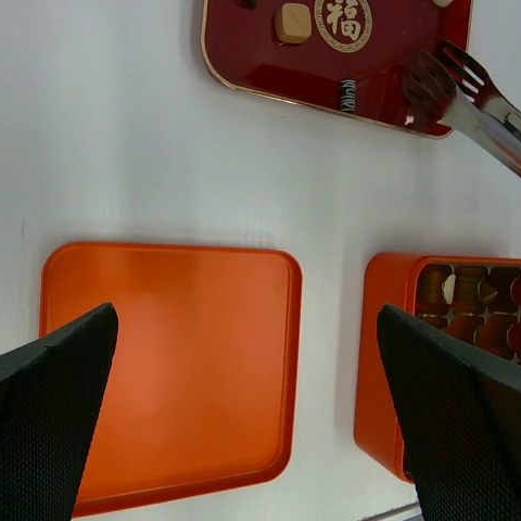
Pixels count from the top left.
From the tips of the fingers, how far is it to the red tray seen at (244,53)? about 239 millimetres
For this image, determine the depth of the orange lid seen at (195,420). about 320 millimetres
Which way should the end effector shift to line up with the orange lid, left or right? left
